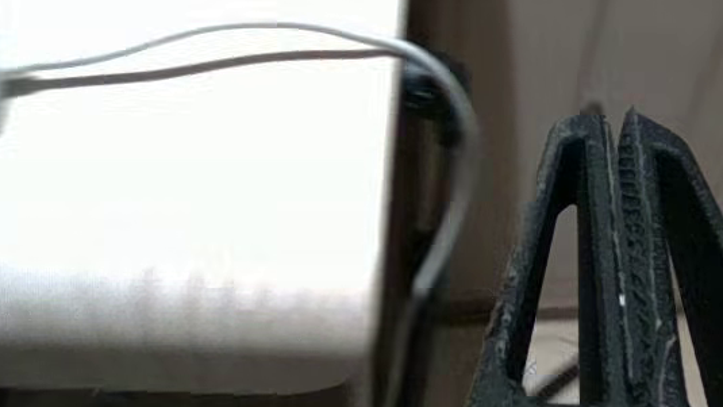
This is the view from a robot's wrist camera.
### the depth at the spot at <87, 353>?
13.2 inches.

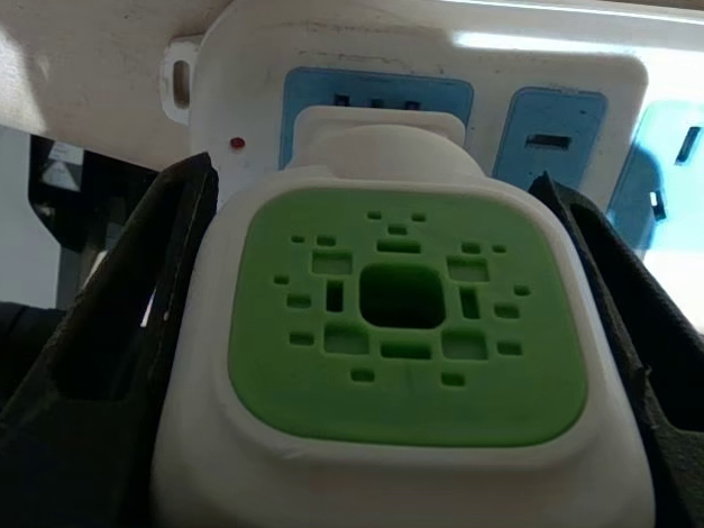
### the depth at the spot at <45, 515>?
2.7 inches.

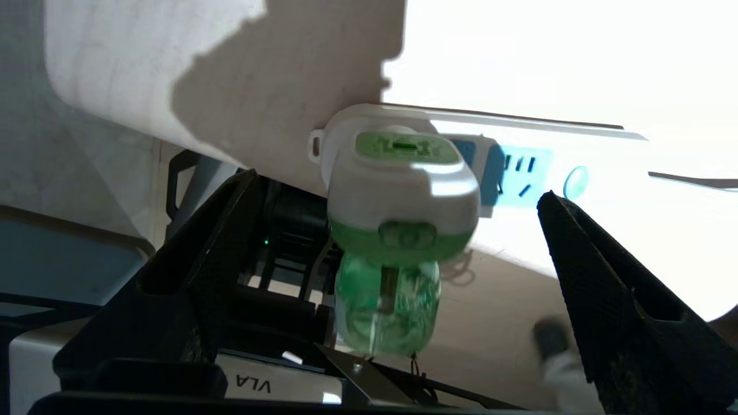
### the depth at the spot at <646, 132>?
8.4 inches.

